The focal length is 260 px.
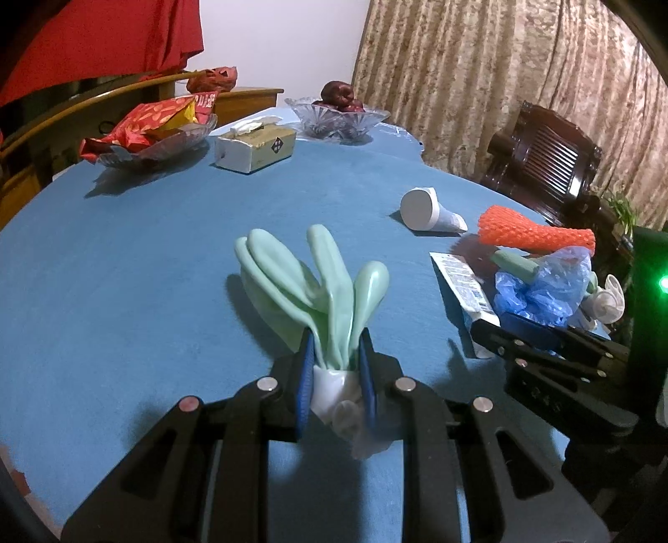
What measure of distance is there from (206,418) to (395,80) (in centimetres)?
252.9

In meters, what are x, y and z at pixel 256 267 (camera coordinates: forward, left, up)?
(0.143, 0.046, 0.004)

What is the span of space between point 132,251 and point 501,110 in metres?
2.27

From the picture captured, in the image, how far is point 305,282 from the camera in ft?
0.43

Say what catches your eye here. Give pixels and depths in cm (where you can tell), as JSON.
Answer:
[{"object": "tissue box", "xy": [255, 146], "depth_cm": 33.1}, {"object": "pale green rubber glove", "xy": [309, 280], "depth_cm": 13.1}, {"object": "blue table", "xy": [146, 259], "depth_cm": 20.5}, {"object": "dark wooden chair", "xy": [547, 163]}]

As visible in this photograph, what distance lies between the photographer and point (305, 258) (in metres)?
0.24

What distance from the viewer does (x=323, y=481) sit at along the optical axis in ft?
0.35

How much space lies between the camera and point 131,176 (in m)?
0.34

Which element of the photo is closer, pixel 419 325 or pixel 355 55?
pixel 419 325

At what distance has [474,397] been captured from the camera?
0.15m

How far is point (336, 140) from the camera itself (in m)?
0.56

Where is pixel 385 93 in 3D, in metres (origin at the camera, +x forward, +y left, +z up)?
(1.897, -0.453, 1.650)

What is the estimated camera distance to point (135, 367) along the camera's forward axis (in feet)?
0.43

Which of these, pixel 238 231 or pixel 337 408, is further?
pixel 238 231

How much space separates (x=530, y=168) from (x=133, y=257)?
80.12 inches

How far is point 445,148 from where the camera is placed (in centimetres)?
188.3

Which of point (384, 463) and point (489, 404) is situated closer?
point (489, 404)

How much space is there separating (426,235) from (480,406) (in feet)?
0.85
